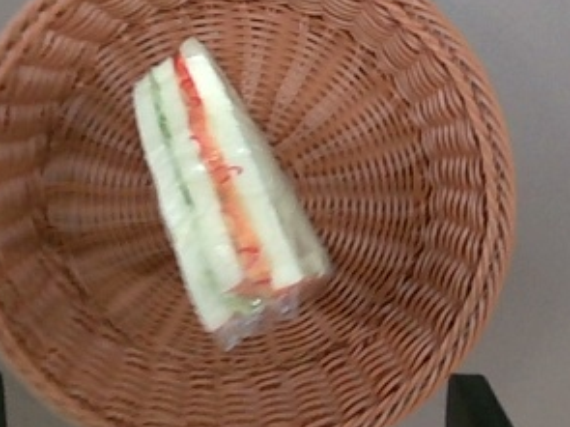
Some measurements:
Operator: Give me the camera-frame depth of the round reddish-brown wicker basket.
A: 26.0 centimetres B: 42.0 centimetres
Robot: B
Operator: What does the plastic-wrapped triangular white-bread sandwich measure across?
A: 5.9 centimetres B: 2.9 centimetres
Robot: A
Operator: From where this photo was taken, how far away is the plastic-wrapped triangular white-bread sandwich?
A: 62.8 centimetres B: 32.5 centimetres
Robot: B
